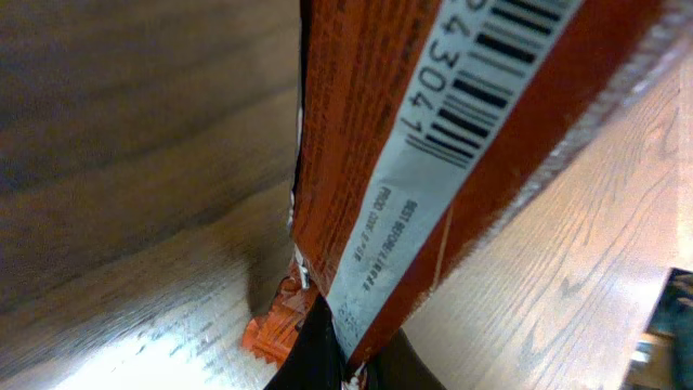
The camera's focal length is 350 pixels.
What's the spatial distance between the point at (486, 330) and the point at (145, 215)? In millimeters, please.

approx. 214 millimetres

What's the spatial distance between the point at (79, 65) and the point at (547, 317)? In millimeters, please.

approx. 335 millimetres

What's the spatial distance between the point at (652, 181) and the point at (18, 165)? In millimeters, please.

approx. 605 millimetres

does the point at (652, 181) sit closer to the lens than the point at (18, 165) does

no

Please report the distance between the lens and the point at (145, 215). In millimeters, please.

approx. 104 millimetres

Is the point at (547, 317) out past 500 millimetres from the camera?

no

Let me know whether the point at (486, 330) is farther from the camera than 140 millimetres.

yes

